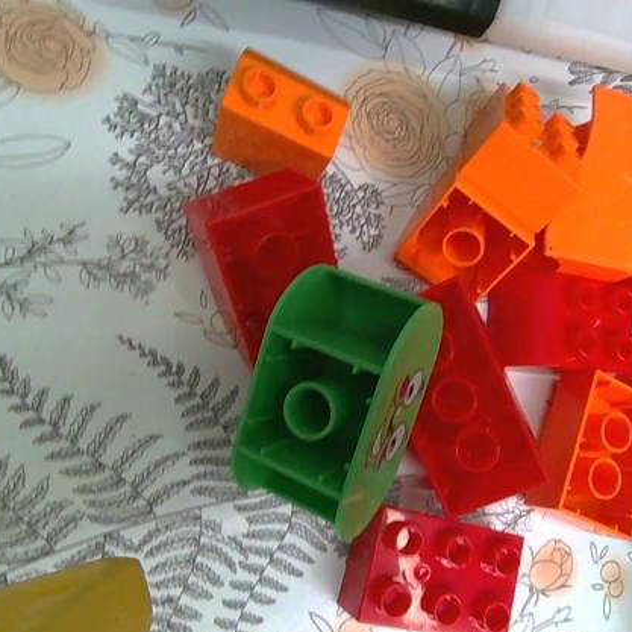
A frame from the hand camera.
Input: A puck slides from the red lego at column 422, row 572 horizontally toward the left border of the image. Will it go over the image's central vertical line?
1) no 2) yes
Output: 2
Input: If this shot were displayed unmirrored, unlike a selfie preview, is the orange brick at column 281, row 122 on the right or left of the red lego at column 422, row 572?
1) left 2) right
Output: 1
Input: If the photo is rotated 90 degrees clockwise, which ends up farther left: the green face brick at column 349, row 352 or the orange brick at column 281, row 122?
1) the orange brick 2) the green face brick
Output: 2
